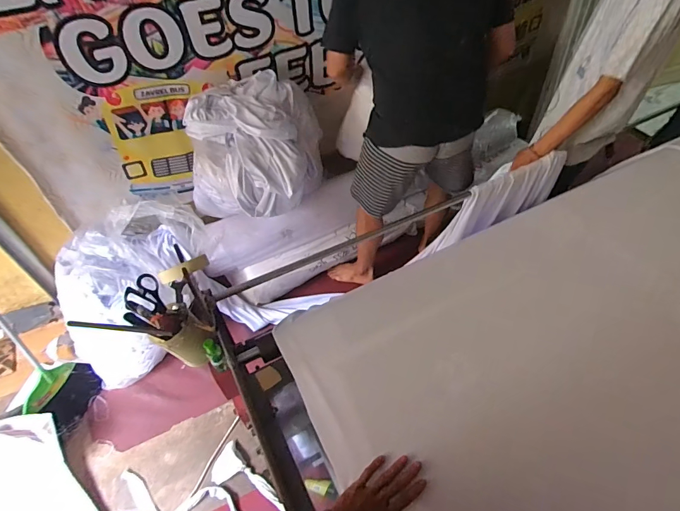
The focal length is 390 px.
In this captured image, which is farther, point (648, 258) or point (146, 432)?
point (146, 432)

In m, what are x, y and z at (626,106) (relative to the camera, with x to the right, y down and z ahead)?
(0.858, -0.446, 1.172)

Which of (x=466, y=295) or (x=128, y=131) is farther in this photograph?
(x=128, y=131)

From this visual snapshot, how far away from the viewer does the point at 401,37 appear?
1307 millimetres

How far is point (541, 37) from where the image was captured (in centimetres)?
231.7

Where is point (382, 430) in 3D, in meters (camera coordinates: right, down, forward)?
(0.079, 0.324, 0.726)

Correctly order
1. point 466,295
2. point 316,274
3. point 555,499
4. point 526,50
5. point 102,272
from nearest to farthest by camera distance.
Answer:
point 555,499, point 466,295, point 102,272, point 316,274, point 526,50

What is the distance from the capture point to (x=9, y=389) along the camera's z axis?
158.6 centimetres

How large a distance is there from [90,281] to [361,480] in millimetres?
1261

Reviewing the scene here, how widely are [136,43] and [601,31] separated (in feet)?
4.792

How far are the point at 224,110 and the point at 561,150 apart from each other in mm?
1170

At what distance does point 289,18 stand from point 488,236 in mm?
1125

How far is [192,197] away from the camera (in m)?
1.773

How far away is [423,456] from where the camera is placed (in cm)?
69.3

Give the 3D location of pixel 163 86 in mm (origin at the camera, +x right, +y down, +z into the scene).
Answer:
(-661, -635, 1470)

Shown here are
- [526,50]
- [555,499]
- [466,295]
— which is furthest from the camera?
[526,50]

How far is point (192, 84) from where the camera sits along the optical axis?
1.498 meters

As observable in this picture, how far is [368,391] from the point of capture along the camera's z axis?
2.533ft

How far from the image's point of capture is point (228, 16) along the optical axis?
140.9 centimetres

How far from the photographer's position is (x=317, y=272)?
1.908m

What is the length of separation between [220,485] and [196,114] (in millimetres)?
1317

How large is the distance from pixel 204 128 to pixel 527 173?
3.679ft

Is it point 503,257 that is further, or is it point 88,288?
point 88,288
